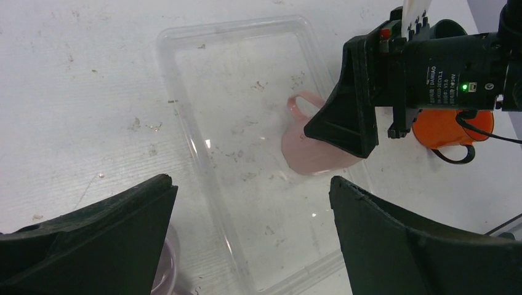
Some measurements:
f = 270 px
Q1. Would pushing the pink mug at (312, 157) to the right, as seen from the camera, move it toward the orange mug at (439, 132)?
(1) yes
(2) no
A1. (1)

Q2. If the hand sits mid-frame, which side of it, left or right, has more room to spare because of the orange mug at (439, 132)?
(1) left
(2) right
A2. (1)

